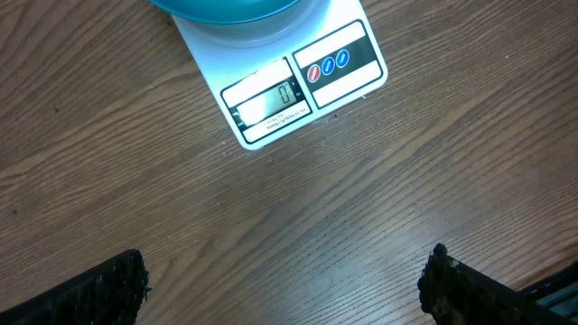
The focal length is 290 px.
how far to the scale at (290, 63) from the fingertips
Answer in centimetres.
About 20.7 centimetres
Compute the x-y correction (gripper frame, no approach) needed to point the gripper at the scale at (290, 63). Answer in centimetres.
0.1 centimetres right; 3.7 centimetres up
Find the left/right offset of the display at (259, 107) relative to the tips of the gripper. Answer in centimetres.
2.7 centimetres left
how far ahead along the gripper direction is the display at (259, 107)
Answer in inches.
About 7.6 inches
